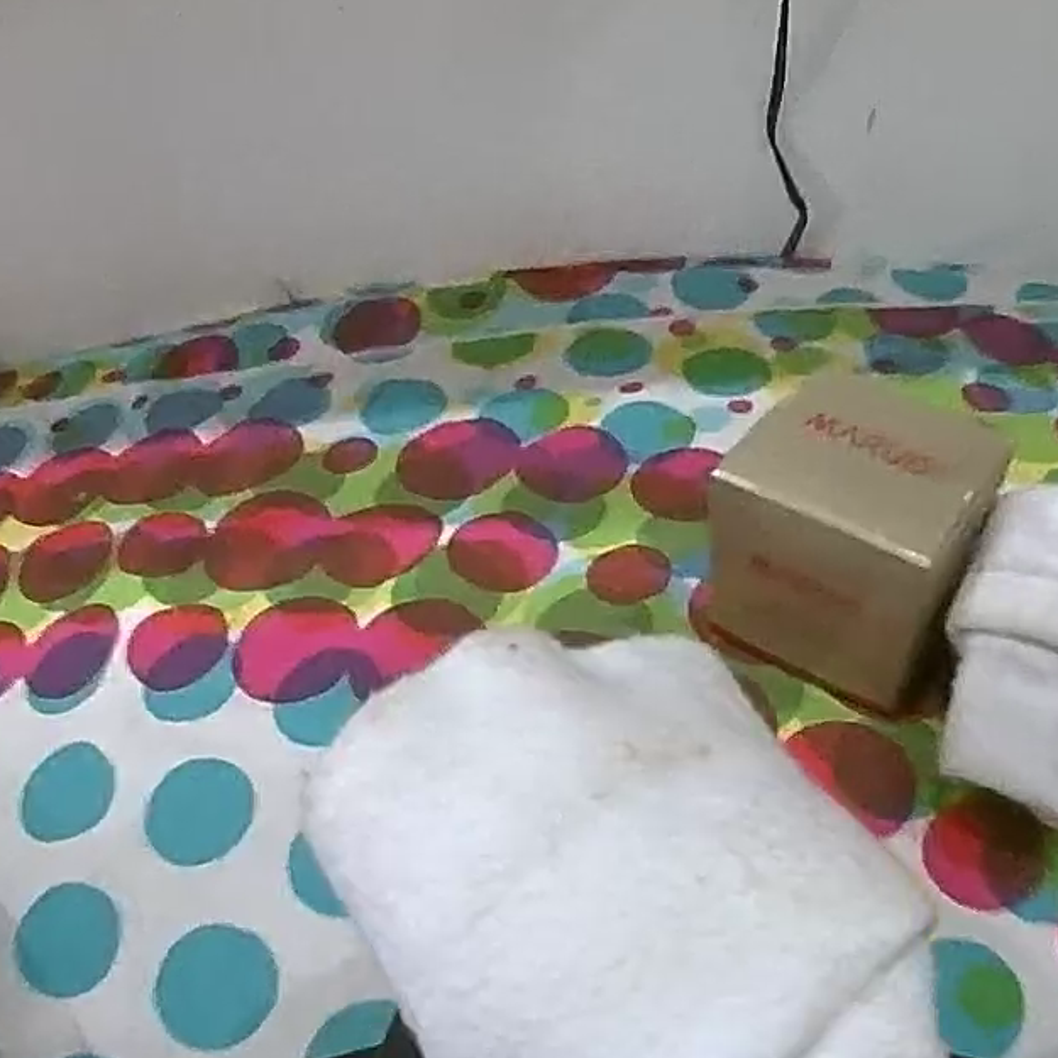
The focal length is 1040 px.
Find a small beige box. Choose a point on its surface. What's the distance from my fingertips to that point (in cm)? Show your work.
Where the fingertips would meet: at (649, 957), depth ≈ 13.1 cm
Small beige box: at (842, 517), depth ≈ 17.7 cm
Ahead = object depth − fingertip depth = 17.7 − 13.1 = 4.6 cm
Right of the fingertips ≈ 3.3 cm
Down from the fingertips ≈ -6.4 cm
Distance = √(ahead² + right² + down²) = √(4.6² + 3.3² + (-6.4)²) = 8.5 cm
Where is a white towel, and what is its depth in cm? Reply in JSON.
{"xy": [654, 967], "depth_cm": 8.6}
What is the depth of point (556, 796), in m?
0.095
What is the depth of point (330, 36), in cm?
24.5
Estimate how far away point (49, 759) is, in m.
0.201
